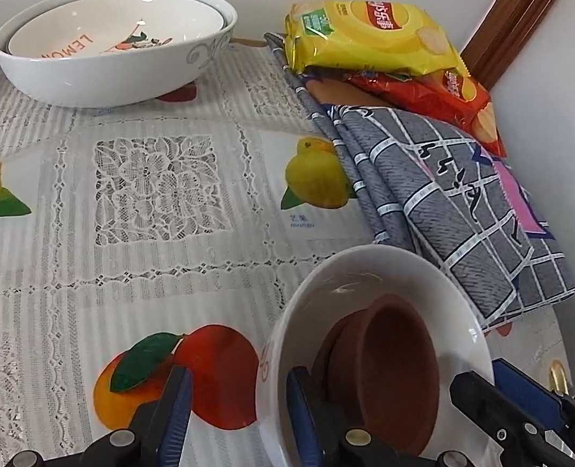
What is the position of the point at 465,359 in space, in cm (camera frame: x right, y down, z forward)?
(9.4, 5.9, 14.4)

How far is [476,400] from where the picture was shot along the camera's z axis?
0.392ft

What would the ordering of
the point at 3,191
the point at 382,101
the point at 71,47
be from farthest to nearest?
the point at 382,101
the point at 71,47
the point at 3,191

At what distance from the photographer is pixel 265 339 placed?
16.5 cm

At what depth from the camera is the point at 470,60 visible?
455 millimetres

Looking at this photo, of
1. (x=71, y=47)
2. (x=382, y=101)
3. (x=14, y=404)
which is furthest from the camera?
(x=382, y=101)

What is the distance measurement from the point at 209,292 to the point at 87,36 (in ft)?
0.933

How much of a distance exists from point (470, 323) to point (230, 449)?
0.443ft

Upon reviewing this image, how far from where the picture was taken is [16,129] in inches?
7.15

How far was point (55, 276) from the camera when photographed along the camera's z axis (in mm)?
141

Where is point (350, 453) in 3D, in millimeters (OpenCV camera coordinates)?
(17, 52, 67)

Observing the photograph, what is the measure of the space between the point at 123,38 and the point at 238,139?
0.179 m

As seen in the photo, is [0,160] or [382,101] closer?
[0,160]

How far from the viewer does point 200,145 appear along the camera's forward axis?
0.717 feet

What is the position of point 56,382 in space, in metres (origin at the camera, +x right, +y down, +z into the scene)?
(-0.107, 0.066, 0.115)

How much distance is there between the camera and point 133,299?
151 millimetres

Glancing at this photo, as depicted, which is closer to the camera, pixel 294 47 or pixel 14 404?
pixel 14 404

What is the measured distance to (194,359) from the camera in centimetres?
14.6

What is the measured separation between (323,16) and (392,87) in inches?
4.09

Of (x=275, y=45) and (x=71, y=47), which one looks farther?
(x=275, y=45)

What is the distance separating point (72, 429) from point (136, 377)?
42mm

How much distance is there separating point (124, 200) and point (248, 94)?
157mm

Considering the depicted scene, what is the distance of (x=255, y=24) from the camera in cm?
35.0
